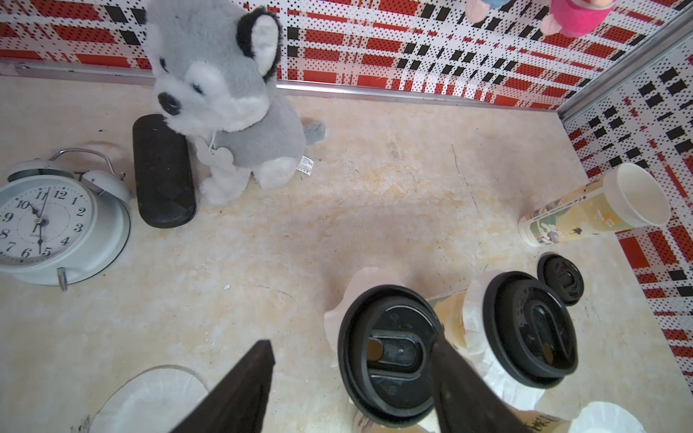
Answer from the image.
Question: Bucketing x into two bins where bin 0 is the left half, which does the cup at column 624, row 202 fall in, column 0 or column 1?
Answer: Column 1

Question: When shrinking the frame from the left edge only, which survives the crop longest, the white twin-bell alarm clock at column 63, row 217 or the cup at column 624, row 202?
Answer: The cup

